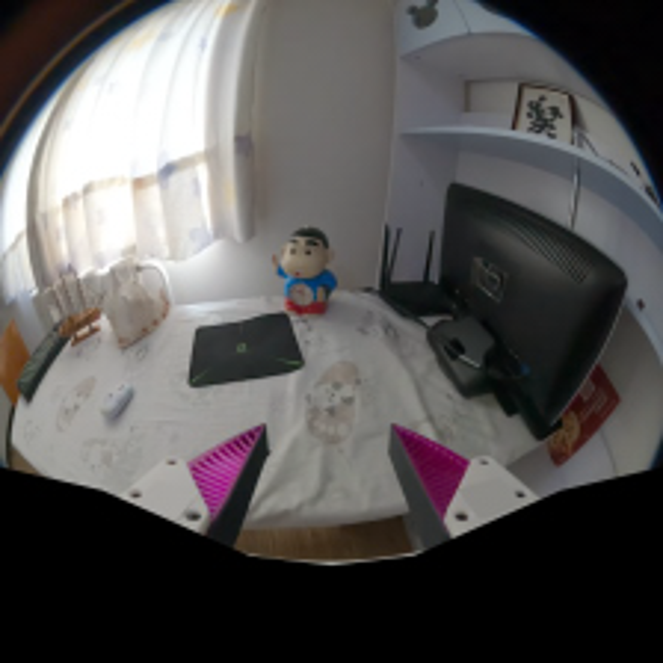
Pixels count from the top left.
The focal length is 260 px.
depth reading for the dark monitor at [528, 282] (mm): 339
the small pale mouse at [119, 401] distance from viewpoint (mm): 372
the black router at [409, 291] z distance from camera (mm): 764
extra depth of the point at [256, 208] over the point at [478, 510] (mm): 742
